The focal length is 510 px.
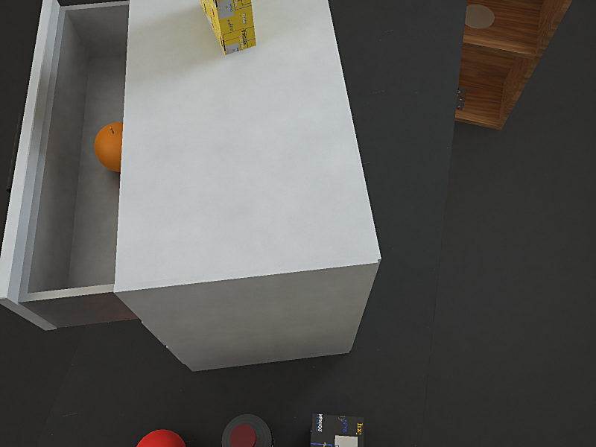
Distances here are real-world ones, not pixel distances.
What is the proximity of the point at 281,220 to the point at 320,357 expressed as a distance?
358 millimetres

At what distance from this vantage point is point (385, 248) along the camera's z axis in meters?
0.85

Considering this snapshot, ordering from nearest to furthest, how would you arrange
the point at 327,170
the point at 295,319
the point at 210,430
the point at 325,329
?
1. the point at 327,170
2. the point at 295,319
3. the point at 325,329
4. the point at 210,430

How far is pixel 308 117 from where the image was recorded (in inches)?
21.07

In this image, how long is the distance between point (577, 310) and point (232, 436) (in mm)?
1179

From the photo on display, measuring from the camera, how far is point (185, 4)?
0.62 metres

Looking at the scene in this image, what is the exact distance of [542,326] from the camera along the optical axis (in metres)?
1.40

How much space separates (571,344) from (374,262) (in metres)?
1.17

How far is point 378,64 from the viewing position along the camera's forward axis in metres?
1.04

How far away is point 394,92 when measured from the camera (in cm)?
100.2

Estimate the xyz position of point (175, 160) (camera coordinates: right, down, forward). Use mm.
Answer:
(-123, -63, 513)

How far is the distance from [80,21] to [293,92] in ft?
1.09

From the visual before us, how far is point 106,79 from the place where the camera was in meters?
0.71

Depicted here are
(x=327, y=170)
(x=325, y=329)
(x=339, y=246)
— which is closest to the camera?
(x=339, y=246)

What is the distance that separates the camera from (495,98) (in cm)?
174.5

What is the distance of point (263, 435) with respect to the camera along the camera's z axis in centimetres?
62.7

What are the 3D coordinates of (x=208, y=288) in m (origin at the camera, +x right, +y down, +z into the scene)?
(-0.082, 0.060, 0.468)

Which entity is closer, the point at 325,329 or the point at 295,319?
the point at 295,319

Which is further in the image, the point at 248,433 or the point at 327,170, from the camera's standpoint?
the point at 248,433

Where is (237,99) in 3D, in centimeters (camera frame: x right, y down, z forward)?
(-6.5, -13.3, 54.8)

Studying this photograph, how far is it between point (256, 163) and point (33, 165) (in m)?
0.24

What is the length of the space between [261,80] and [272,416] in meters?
0.47

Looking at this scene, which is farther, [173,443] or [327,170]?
[173,443]
